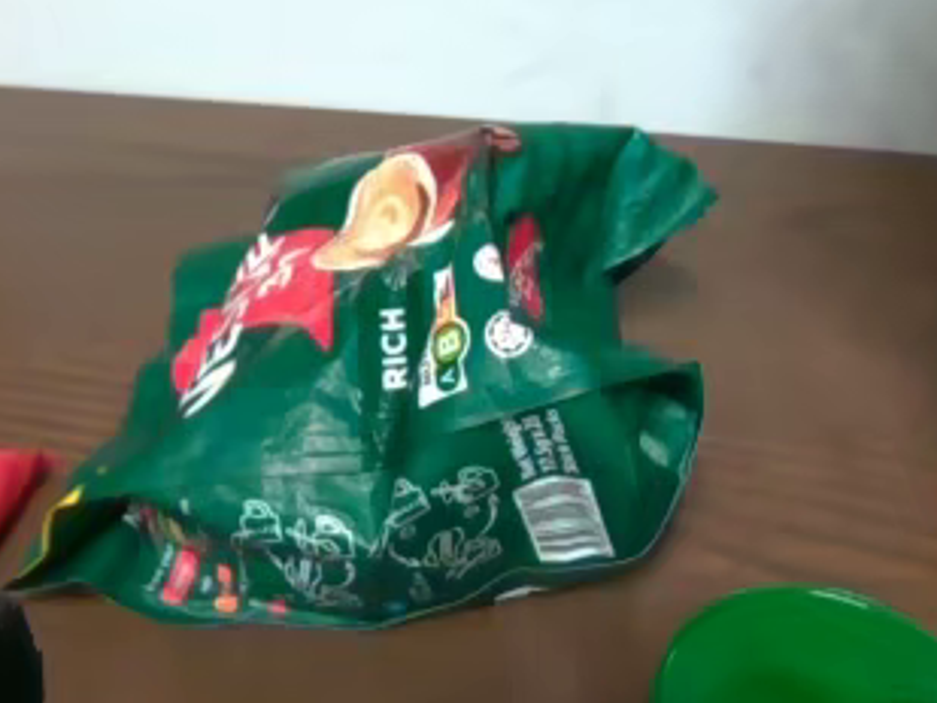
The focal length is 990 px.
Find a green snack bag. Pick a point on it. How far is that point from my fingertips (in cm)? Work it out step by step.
Where the fingertips would meet: at (500, 653), depth ≈ 9.5 cm
Green snack bag: at (398, 453), depth ≈ 27.2 cm
Ahead = object depth − fingertip depth = 27.2 − 9.5 = 17.7 cm
Right of the fingertips ≈ -3.0 cm
Down from the fingertips ≈ 0.7 cm
Distance = √(ahead² + right² + down²) = √(17.7² + (-3.0)² + 0.7²) = 18.0 cm
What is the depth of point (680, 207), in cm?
38.8
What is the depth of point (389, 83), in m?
0.634
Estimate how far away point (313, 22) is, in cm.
62.1
